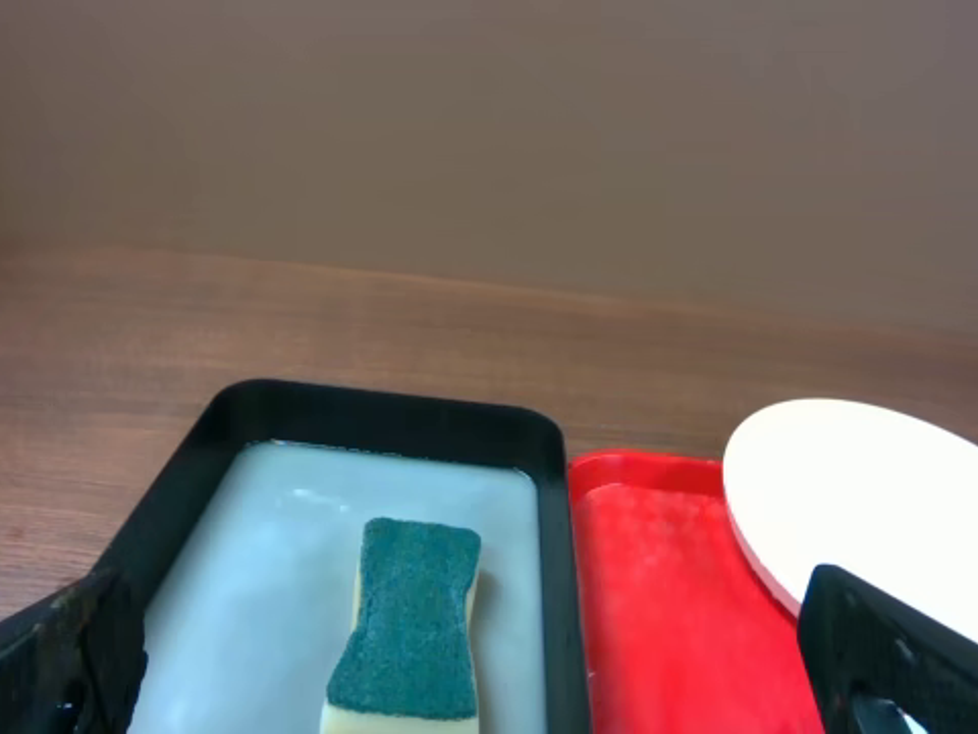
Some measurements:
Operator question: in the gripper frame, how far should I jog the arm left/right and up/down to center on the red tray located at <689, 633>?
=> 9.9 cm to the right / 16.6 cm down
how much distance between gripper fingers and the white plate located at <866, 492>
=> 36.3 cm
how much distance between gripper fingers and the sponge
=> 15.9 cm
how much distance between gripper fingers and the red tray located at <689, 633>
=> 24.2 cm
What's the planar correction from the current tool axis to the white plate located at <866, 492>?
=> 22.6 cm to the right / 15.7 cm down
